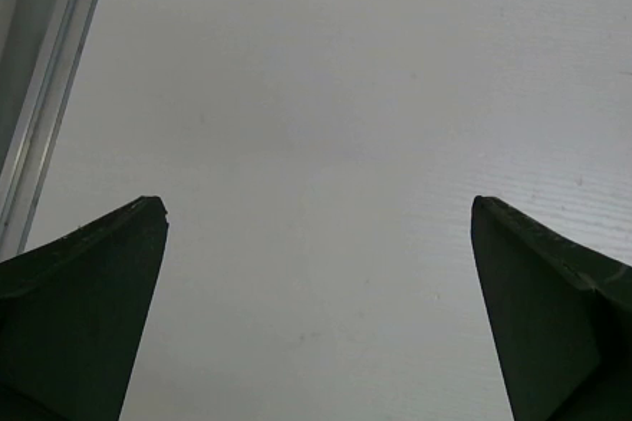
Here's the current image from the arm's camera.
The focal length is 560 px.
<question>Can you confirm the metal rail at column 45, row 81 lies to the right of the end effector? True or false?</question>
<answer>false</answer>
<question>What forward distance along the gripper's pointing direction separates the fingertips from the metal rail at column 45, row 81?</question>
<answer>roughly 24.6cm</answer>
